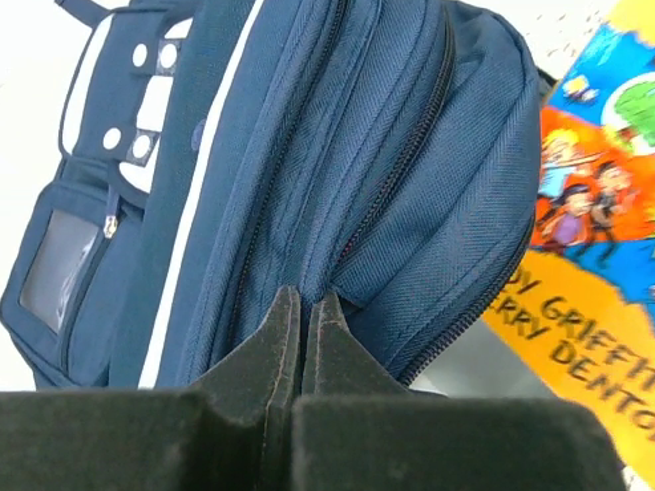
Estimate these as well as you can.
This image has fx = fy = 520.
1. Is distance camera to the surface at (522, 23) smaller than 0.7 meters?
yep
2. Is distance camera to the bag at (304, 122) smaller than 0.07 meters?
nope
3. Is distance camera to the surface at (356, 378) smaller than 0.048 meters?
nope
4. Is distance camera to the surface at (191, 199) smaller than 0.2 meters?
yep
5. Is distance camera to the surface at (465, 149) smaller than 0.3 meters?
yep
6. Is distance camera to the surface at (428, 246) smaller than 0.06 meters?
nope
